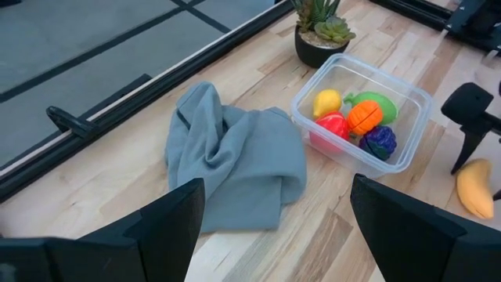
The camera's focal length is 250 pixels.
Prompt: If we cropped this photo down to only its right half, would the orange toy pumpkin still be in it?
Response: Yes

Prompt: Which half of a non-mirrored copy of this photo contains the orange toy pumpkin, right or left?
Response: Right

